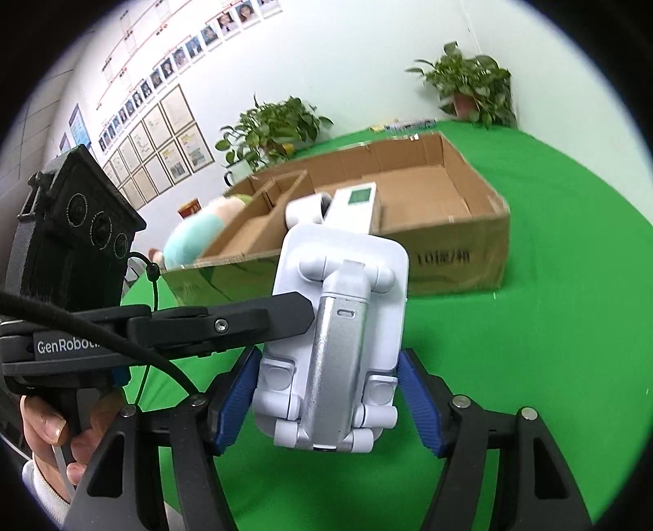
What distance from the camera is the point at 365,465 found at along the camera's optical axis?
132mm

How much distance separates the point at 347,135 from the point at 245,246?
1.03m

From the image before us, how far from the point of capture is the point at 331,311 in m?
0.10

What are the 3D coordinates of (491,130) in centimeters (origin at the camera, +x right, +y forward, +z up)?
(56.7, 61.5, 52.4)

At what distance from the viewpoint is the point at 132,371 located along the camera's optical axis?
0.27 meters

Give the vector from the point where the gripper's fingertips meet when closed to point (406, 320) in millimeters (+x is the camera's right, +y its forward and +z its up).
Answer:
(67, 81, 3)

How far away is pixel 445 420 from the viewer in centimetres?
6.6

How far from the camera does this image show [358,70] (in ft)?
2.84

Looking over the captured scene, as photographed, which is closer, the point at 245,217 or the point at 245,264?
the point at 245,264

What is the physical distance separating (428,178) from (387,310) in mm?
370

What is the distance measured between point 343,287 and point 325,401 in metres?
0.05

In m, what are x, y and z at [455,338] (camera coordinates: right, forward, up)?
(0.102, 0.181, -0.045)

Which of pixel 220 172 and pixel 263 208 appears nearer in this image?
pixel 263 208

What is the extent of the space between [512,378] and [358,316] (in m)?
0.14

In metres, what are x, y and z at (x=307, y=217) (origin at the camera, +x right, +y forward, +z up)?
(-0.027, 0.312, 0.082)

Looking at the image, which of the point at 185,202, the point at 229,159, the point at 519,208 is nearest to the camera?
the point at 519,208

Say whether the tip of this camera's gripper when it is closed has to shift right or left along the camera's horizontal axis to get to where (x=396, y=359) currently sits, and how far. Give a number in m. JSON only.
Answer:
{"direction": "right", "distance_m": 0.031}

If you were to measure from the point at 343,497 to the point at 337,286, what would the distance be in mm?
138

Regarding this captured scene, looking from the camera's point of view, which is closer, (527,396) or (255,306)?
(255,306)

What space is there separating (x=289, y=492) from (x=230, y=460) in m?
0.06

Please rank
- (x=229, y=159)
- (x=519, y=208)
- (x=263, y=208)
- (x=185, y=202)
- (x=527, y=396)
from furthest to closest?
(x=185, y=202) > (x=229, y=159) > (x=263, y=208) > (x=519, y=208) > (x=527, y=396)

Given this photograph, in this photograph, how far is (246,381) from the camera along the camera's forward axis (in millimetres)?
92

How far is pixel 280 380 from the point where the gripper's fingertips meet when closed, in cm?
3.4

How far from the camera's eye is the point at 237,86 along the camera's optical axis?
3.293 feet

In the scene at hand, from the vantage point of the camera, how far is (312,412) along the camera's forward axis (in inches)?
3.79

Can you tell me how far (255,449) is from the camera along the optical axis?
15.9 cm

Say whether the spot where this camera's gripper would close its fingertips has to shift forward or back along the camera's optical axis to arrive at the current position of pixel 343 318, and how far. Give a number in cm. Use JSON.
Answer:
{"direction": "back", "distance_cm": 2.8}
